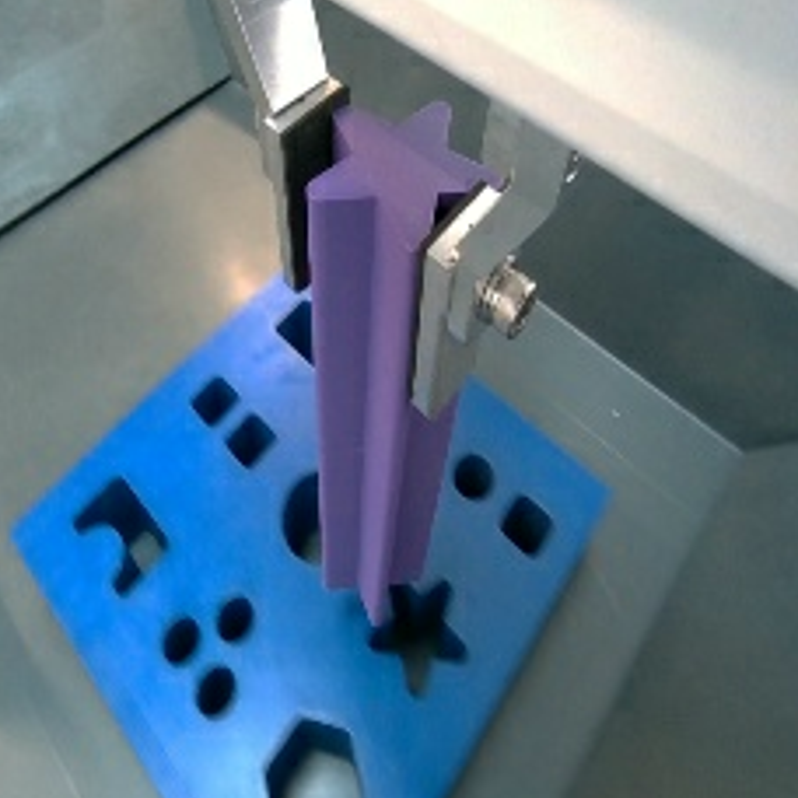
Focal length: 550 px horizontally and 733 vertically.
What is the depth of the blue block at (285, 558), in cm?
26.2
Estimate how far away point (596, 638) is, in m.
0.300
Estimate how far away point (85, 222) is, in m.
0.484
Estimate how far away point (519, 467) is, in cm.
29.3
